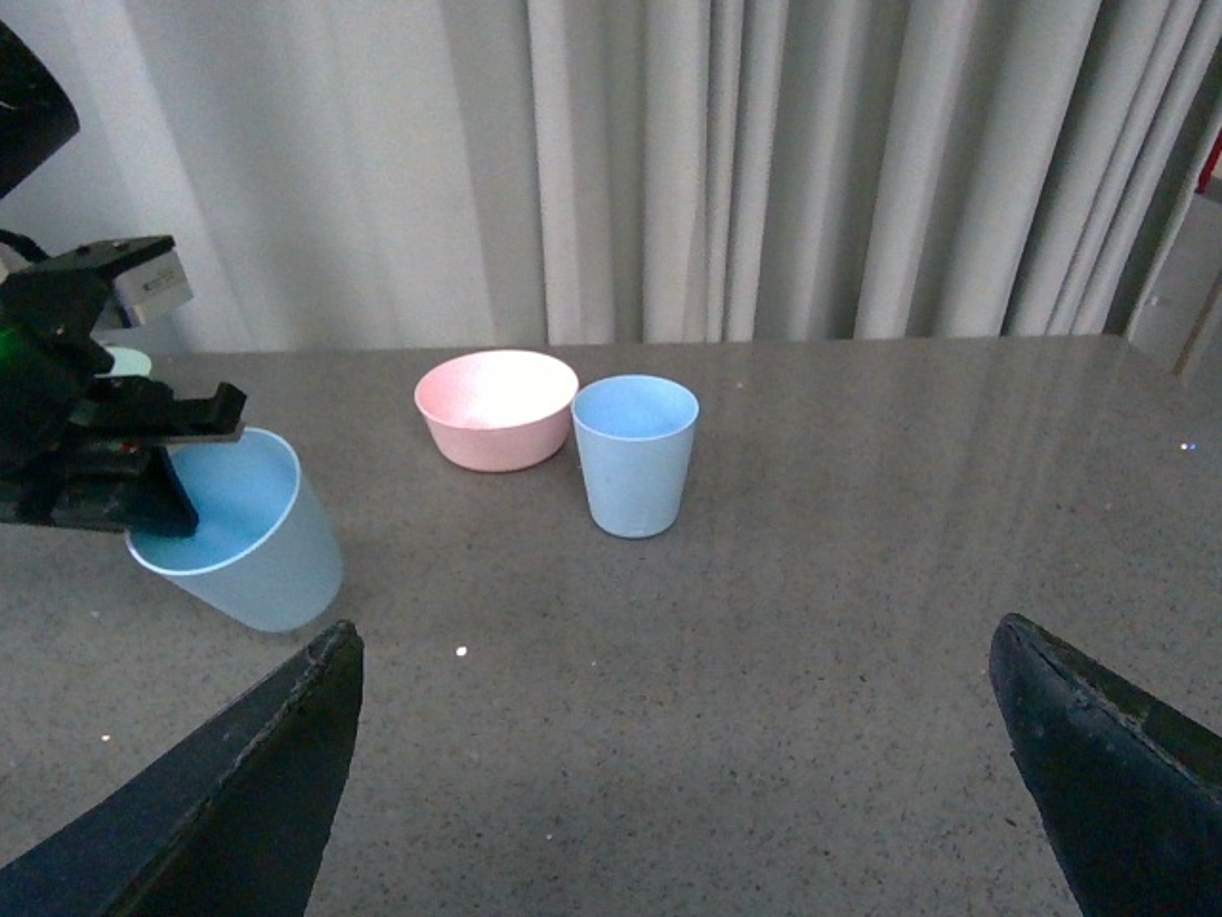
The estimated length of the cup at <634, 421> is 105mm.
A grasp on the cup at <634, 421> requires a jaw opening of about 64mm.
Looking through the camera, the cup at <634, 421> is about 501mm away.
